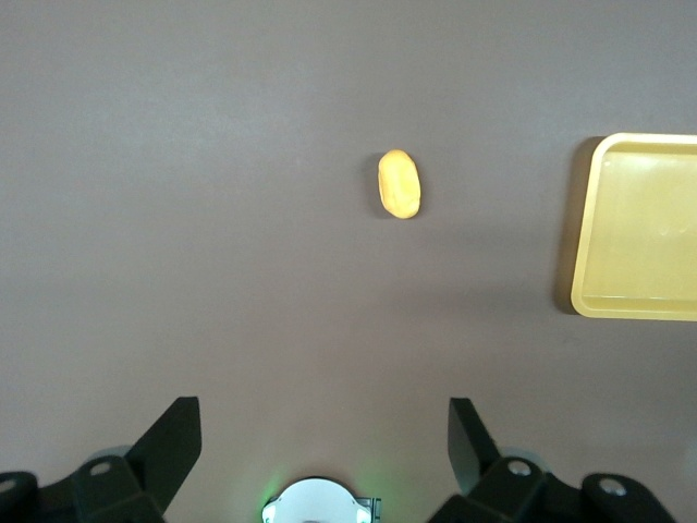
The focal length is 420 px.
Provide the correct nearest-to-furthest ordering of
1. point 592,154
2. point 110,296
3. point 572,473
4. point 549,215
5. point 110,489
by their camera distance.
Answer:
point 110,489 < point 592,154 < point 549,215 < point 110,296 < point 572,473

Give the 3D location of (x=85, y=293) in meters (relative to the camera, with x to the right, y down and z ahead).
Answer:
(-0.413, 0.043, 0.649)

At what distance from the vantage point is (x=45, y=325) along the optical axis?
66.3 centimetres

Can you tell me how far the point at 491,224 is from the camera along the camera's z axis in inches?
24.05

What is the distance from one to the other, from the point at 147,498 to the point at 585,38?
2.228 ft

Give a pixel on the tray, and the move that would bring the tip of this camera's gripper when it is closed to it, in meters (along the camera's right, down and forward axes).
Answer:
(644, 241), offset (0.436, -0.098, 0.444)

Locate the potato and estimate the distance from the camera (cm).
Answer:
(399, 184), 54.4 cm

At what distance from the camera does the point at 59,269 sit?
642 millimetres

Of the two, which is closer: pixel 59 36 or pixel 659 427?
pixel 59 36

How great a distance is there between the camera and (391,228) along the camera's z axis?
615mm

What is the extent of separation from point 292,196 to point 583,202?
417 millimetres

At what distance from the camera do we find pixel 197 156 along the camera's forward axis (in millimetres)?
599

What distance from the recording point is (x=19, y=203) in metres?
0.621

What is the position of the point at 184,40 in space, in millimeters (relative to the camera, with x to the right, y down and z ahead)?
(-226, -304, 566)

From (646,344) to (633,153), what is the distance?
291mm

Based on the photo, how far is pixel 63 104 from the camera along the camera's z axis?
589 millimetres

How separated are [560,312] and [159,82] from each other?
668 mm

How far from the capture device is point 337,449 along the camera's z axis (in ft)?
2.282

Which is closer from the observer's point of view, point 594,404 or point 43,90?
point 43,90
